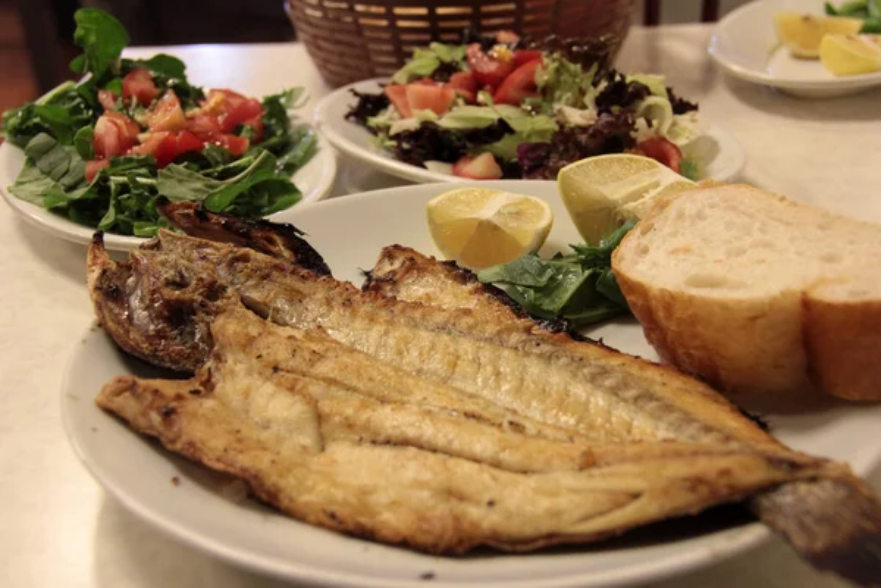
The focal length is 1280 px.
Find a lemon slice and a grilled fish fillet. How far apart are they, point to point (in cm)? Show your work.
Lemon slice: at (614, 190), depth ≈ 54.0 cm
Grilled fish fillet: at (414, 449), depth ≈ 39.8 cm
Difference across the image ≈ 12.2 cm
Depth difference = 54.0 - 39.8 = 14.2 cm
Total distance = √(difference across the image² + depth difference²) = √(12.2² + 14.2²) = 18.7 cm
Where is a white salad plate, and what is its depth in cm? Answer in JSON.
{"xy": [372, 155], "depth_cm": 65.5}
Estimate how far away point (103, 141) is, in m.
0.66
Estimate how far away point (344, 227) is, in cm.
55.4
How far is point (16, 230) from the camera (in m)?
0.63
